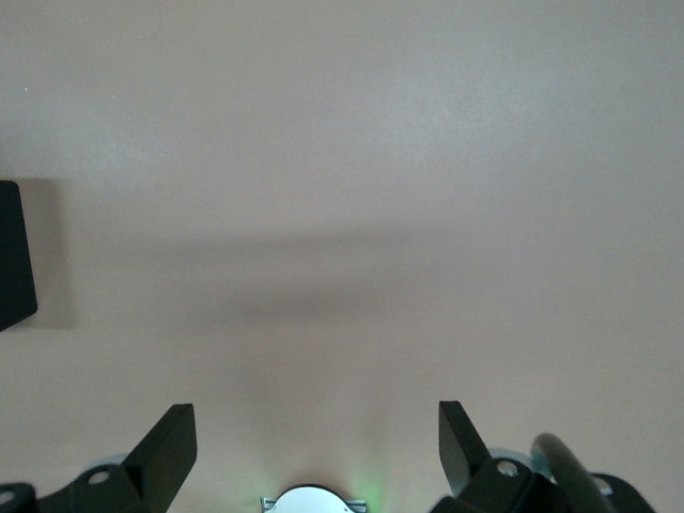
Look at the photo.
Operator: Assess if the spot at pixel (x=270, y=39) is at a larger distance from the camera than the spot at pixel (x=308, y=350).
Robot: no
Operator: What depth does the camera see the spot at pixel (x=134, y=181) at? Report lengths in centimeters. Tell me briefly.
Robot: Around 63.6 centimeters.
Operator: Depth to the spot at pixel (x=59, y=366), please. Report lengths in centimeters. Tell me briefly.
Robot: 72.3 centimeters, roughly.
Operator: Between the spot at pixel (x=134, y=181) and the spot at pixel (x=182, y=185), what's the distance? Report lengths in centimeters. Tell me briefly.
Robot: roughly 7.8 centimeters
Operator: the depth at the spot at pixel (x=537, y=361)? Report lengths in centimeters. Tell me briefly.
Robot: Depth: 63.4 centimeters.
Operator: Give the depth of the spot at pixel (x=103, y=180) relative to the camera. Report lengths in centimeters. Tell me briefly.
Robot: Around 64.1 centimeters.
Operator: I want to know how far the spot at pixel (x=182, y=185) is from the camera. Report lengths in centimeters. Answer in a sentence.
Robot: The depth is 63.0 centimeters.
